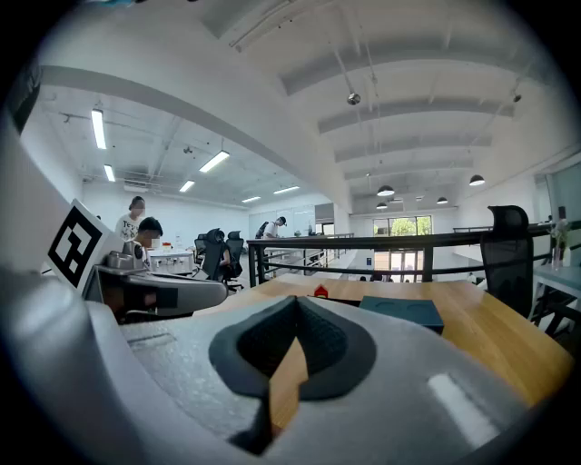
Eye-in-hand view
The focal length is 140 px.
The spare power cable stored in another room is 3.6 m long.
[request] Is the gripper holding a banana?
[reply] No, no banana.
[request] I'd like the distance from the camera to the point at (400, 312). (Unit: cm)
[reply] 29
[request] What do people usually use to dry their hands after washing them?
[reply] A towel.
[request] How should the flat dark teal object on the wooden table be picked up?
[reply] Grip it gently by opposite edges.
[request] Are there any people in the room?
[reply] Yes, a few people.
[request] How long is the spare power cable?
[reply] 3.6 m
